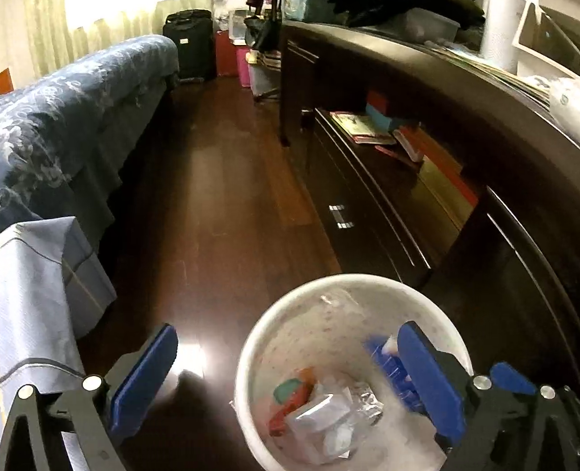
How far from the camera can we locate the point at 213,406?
0.513 metres

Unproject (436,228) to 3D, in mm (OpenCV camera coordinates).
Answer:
(248, -13, 416)

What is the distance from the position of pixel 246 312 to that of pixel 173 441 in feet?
1.276

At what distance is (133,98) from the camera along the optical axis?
2.927 ft

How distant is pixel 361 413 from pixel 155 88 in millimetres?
1632

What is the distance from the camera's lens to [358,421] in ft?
1.111

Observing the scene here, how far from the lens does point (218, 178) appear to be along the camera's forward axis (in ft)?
3.616

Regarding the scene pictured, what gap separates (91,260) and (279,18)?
4.824ft

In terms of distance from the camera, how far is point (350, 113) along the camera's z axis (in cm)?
71.7

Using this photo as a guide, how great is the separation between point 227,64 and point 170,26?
2.262ft

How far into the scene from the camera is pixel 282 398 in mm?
375

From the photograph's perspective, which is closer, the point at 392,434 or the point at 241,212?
the point at 392,434

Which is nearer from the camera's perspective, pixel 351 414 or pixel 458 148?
pixel 458 148

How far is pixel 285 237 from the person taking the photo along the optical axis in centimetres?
87.7

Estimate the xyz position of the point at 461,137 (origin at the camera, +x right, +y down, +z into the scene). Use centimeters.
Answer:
(19.6, -11.5, 25.4)

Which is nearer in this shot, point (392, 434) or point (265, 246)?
point (392, 434)

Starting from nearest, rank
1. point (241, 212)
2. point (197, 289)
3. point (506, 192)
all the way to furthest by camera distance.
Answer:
point (506, 192), point (197, 289), point (241, 212)

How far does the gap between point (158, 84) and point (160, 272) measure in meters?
1.152

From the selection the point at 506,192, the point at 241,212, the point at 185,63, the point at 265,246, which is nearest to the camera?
the point at 506,192

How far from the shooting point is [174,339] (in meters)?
0.101

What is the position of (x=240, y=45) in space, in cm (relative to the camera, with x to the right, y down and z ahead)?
(-37.6, -148.4, 173.0)

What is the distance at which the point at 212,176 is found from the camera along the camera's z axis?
3.645 feet

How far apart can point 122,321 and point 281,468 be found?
67.9cm
